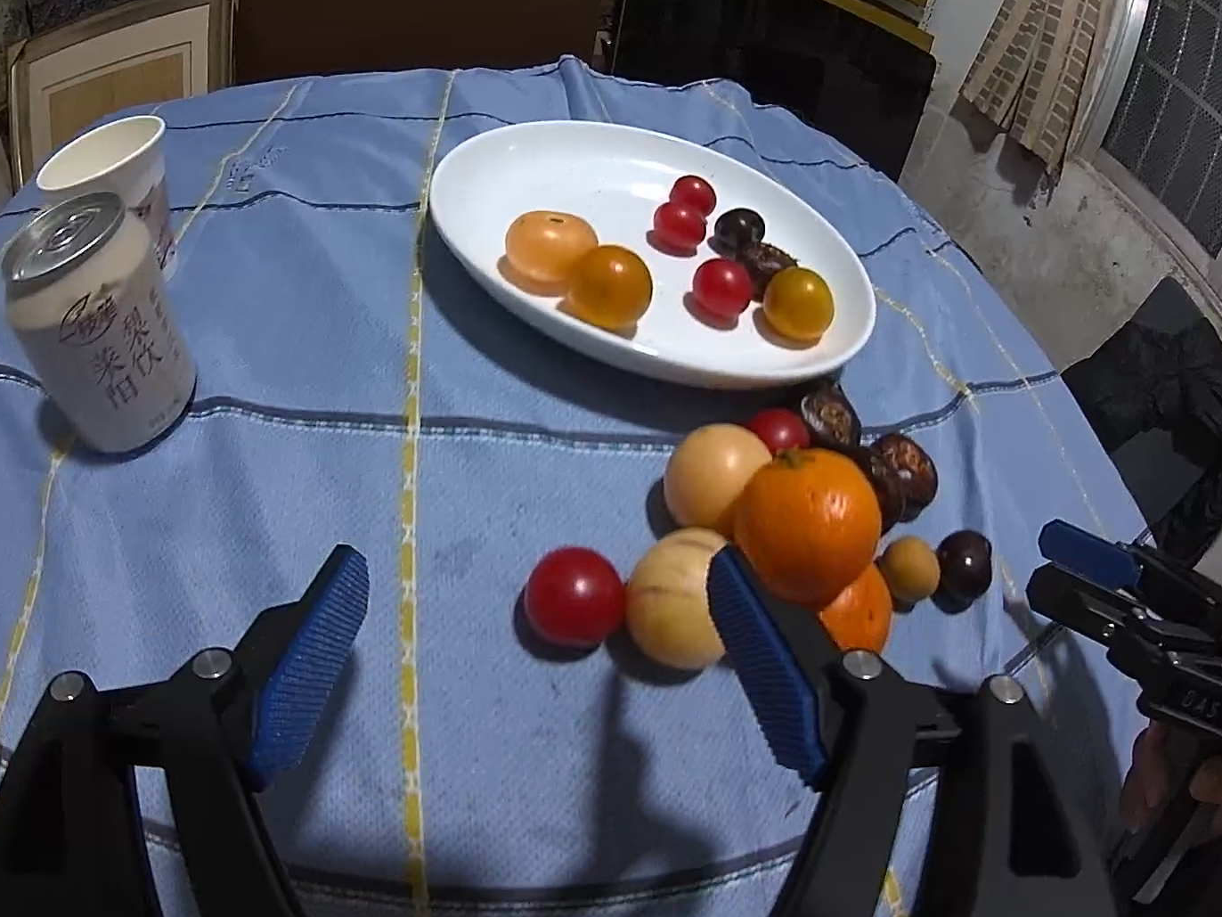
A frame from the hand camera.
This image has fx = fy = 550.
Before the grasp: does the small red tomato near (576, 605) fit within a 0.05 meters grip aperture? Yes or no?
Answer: Yes
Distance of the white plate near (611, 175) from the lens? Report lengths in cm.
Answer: 35.3 centimeters
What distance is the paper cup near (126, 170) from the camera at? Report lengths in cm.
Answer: 17.7 centimeters
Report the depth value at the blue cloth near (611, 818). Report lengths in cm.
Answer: 12.9 centimeters
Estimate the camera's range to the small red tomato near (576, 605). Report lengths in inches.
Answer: 5.8 inches
